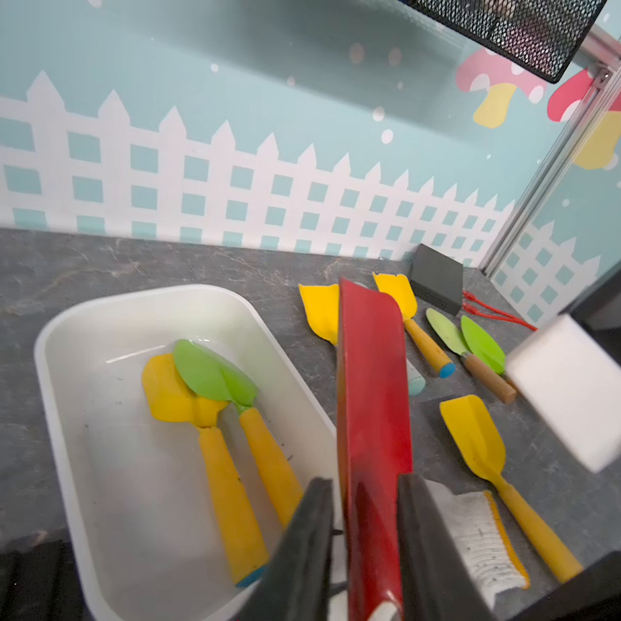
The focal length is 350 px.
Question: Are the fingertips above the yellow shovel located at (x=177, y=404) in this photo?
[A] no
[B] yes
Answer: [A] no

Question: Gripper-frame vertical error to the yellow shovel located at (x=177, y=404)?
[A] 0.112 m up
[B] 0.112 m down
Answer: [B] 0.112 m down

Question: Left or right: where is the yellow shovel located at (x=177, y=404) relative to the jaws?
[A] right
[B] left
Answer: [B] left

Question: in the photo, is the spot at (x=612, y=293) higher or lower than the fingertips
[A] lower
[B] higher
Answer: [B] higher

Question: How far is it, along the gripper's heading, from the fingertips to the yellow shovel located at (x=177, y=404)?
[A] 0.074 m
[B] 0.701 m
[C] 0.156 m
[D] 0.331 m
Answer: [C] 0.156 m

